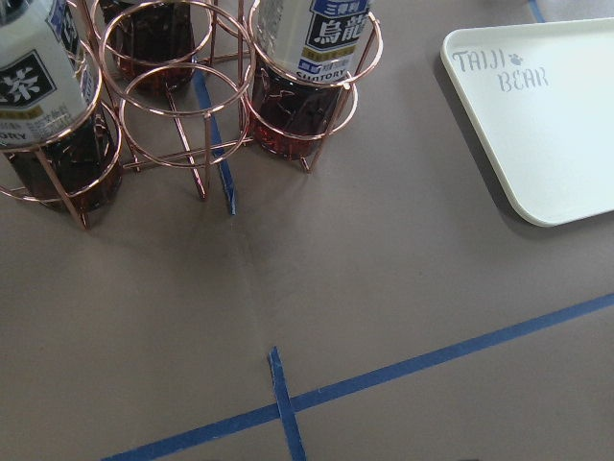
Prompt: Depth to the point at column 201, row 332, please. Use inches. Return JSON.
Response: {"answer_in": 12.2}

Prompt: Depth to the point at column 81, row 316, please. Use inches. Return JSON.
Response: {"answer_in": 11.8}

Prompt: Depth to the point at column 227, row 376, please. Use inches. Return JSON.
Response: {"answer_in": 12.0}

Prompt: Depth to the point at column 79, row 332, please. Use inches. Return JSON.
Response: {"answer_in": 11.6}

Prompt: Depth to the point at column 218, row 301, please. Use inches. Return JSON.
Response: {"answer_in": 12.6}

